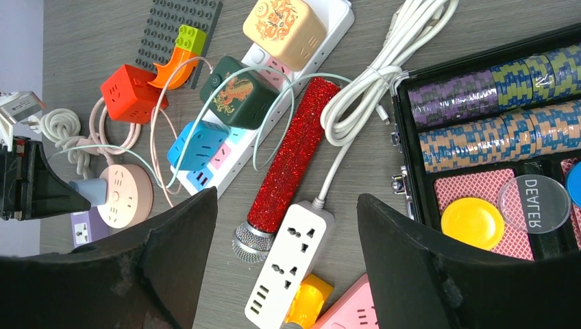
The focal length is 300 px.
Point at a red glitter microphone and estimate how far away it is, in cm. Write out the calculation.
Location: (255, 232)
Endpoints: (243, 260), (326, 80)
Size in the image = √((326 - 243)² + (260 - 80)²) = 198 px
True size ≈ 22.4 cm
Distance = focal length · true size / size in the image = 300 · 22.4 / 198 = 33.9 cm
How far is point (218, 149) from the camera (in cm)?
38.1
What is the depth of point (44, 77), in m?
0.601
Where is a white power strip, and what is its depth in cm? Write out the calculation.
Location: (307, 223)
Endpoints: (268, 257), (306, 275)
Size in the image = √((306 - 268)² + (275 - 257)²) = 42 px
True size ≈ 5.0 cm
Distance = focal length · true size / size in the image = 300 · 5.0 / 42 = 35.7 cm
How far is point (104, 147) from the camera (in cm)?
49.2
